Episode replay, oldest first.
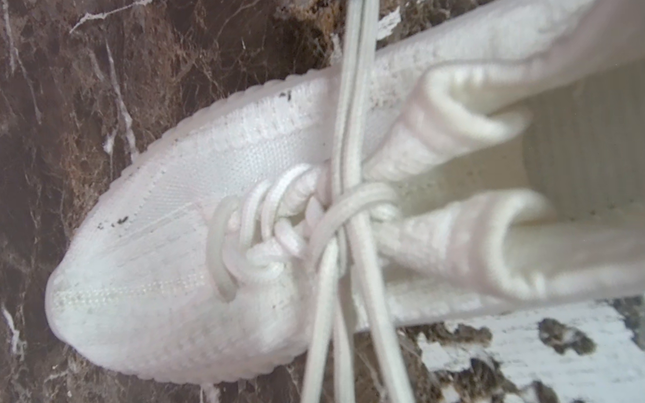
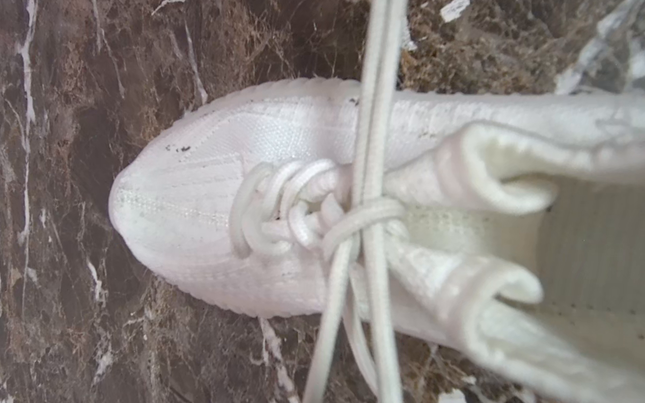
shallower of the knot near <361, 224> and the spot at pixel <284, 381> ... knot near <361, 224>
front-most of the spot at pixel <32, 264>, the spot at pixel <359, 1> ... spot at pixel <359, 1>
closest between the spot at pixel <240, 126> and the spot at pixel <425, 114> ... spot at pixel <425, 114>
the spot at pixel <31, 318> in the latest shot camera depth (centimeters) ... 25.0
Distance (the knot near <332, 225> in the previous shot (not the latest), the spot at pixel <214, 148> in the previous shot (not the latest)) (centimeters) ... 6.3
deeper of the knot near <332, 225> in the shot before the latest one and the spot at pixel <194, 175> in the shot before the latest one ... spot at pixel <194, 175> in the shot before the latest one
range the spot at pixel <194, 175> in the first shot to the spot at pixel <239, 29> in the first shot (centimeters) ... 6.7
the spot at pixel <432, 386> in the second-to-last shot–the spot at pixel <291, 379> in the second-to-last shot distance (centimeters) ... 5.2
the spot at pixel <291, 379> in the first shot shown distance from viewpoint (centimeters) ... 13.8
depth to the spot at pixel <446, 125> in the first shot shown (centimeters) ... 6.9
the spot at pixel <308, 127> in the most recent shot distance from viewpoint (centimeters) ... 13.3
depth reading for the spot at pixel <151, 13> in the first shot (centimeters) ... 17.0
